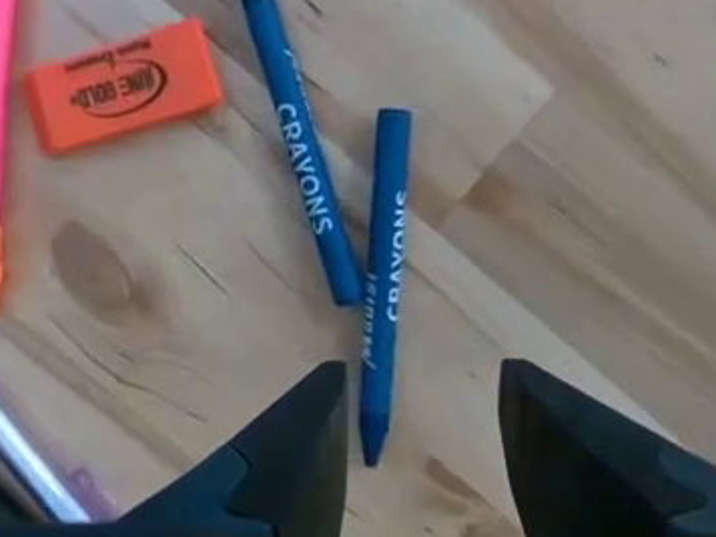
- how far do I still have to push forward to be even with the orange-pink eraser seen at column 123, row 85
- about 2.7 in
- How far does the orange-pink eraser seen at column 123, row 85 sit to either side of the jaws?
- left 2.8 in
